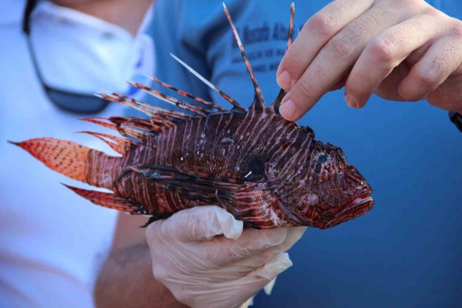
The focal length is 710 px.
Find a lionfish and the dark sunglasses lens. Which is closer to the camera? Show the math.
Lionfish: at (212, 162), depth ≈ 41.9 cm
Dark sunglasses lens: at (76, 101), depth ≈ 62.7 cm
Comparison: 41.9 < 62.7
Closer to the camera: lionfish
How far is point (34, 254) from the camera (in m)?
0.608
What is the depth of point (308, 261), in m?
0.572
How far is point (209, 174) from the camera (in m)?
0.411
